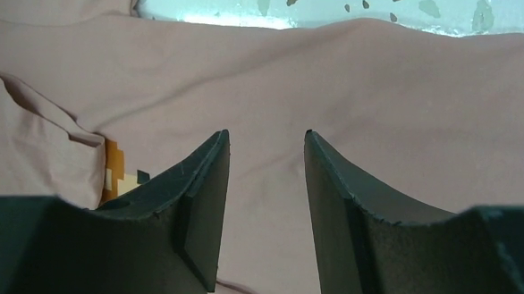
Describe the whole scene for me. A dull pinkish-brown cloth is spread over most of the view, with a fold on the left side. Two dark gripper fingers reach in from the bottom, and a pale surface with greenish spots shows along the top. A small patch of yellow-orange and black peeks out near the left finger.
find the forward offset of the pink fabric at pixel column 378, row 83 from the fingertips along the gripper's pointing direction
No need to be exact. 7 cm
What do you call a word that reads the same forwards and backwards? A palindrome
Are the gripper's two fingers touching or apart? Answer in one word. Apart
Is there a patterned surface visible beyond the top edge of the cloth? Yes, a pale surface with greenish and dark spots shows there.
